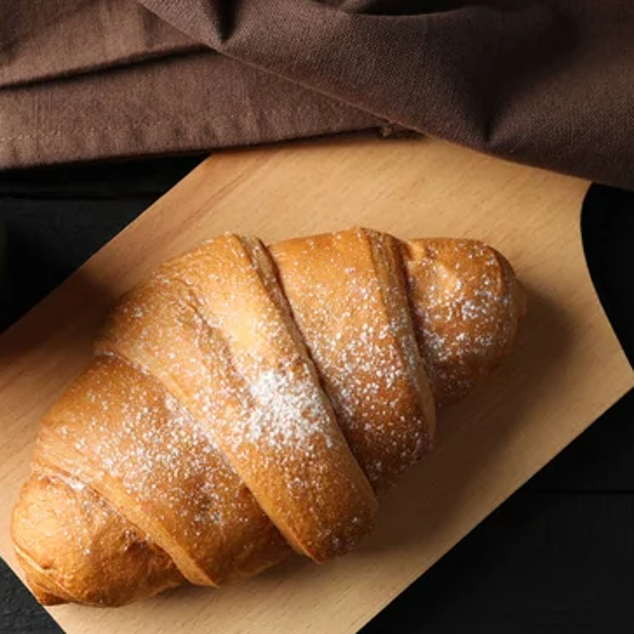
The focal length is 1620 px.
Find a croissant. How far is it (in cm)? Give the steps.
Pixel: (253, 410)
Opposite edges: (20, 556), (500, 256)
Span in pixels = √((500 - 20)² + (556 - 256)²) = 566 px
Physical span ≈ 16.5 cm
Depth = focal length × physical span / span in pixels = 1620 × 16.5 / 566 = 47.2 cm
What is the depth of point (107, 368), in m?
0.49
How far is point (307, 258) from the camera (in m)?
0.48
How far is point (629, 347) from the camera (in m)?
0.54
